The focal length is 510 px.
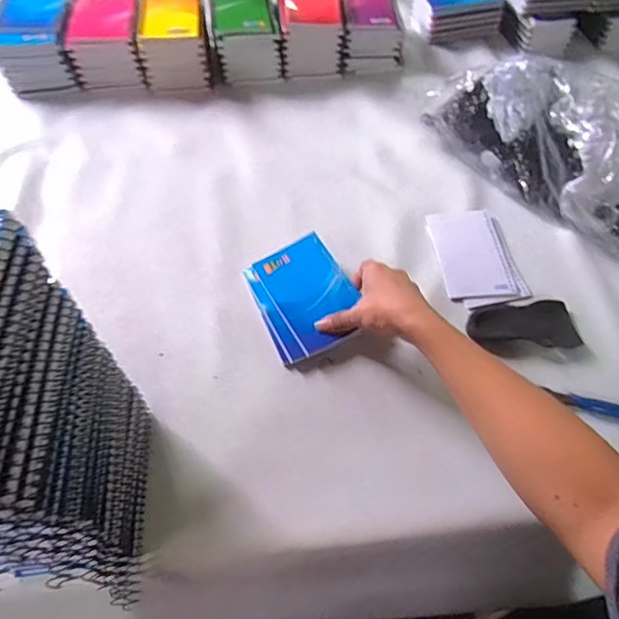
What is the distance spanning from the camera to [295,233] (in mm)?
628

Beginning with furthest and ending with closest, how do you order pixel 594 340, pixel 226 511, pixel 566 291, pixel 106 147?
pixel 106 147 → pixel 566 291 → pixel 594 340 → pixel 226 511

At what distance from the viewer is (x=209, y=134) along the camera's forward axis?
705 millimetres

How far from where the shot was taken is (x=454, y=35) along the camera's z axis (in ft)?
2.77

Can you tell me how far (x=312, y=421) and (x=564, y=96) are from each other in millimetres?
470

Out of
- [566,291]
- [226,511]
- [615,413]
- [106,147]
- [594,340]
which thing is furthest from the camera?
[106,147]

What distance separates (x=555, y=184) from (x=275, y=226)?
337 mm

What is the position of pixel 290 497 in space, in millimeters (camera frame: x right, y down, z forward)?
(-15, 162, 441)

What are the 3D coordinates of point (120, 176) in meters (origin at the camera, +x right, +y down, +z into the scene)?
(-0.235, -0.166, 0.655)

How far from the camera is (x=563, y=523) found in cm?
32.7

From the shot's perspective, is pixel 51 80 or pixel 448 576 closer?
pixel 448 576

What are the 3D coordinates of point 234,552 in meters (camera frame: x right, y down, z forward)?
(-0.060, 0.197, 0.417)

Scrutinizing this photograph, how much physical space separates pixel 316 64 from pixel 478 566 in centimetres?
70.3

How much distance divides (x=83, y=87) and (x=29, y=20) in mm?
102

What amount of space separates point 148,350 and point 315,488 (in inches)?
8.51

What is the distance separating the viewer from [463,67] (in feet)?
2.80

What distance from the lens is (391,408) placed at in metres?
0.49

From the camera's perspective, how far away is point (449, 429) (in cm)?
47.3

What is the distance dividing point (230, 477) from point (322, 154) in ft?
1.46

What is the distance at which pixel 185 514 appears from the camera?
434 mm

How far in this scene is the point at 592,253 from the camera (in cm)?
60.0

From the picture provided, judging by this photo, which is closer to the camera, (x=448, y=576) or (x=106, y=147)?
(x=448, y=576)

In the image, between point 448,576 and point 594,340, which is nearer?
point 448,576
